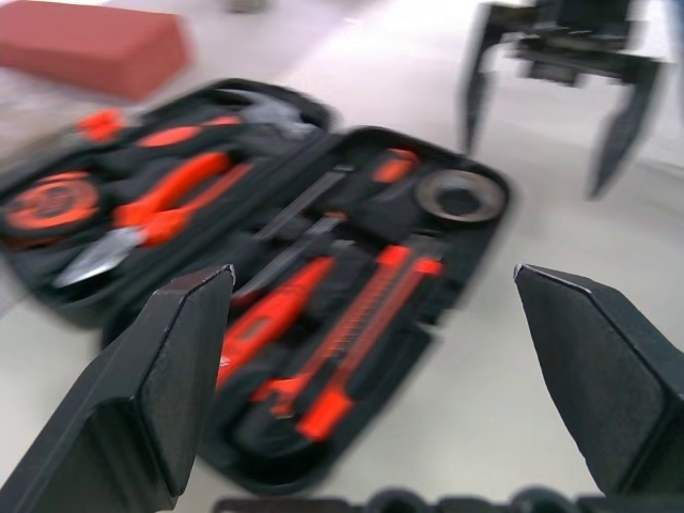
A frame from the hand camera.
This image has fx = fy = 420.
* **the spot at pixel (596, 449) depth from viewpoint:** 0.07 metres
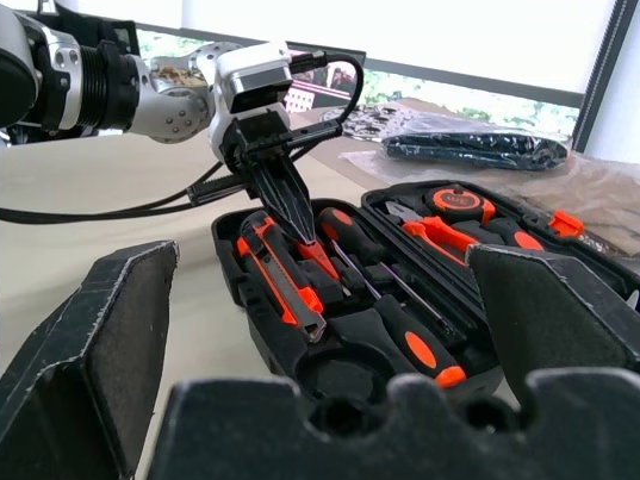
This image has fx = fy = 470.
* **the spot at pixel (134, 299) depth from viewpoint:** 0.07 metres
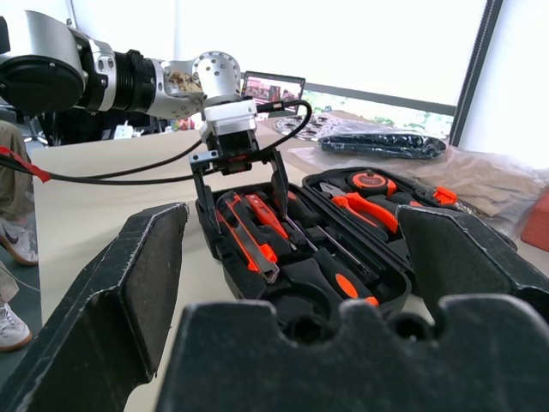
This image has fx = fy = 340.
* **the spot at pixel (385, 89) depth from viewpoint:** 0.97 metres
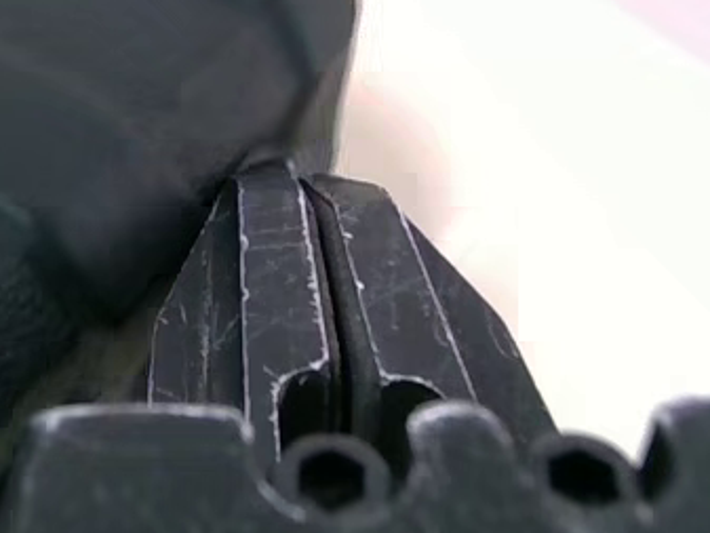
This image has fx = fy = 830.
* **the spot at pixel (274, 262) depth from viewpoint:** 0.07 metres
